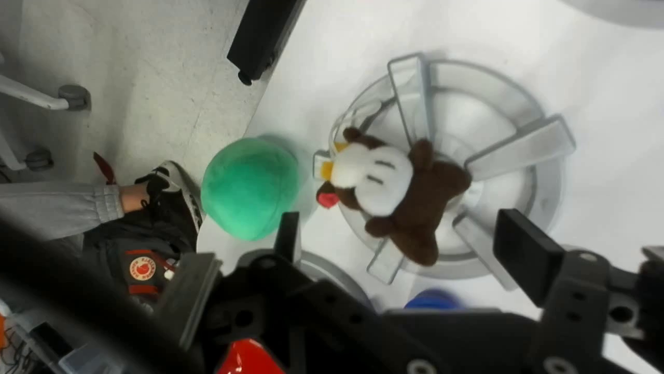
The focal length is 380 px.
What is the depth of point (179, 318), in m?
0.09
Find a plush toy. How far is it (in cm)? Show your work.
Pixel: (400, 186)
Opposite edges: (368, 232), (423, 139)
Size in the image = sqrt((423 - 368)^2 + (232 - 139)^2) = 108 px
True size ≈ 6.0 cm
Depth = focal length * true size / size in the image = 380 * 6.0 / 108 = 21.1 cm
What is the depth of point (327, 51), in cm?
23.7
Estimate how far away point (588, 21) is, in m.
0.18
